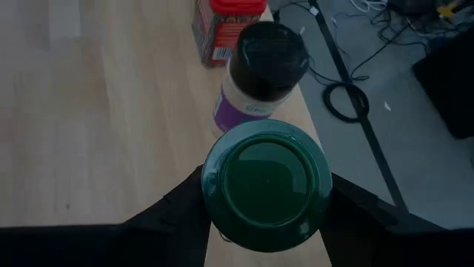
### Is the green lid more than 0.055 m wide, edge to edge?
no

### Say the depth of the dark-lidded purple-labelled jar.
approximately 0.140 m

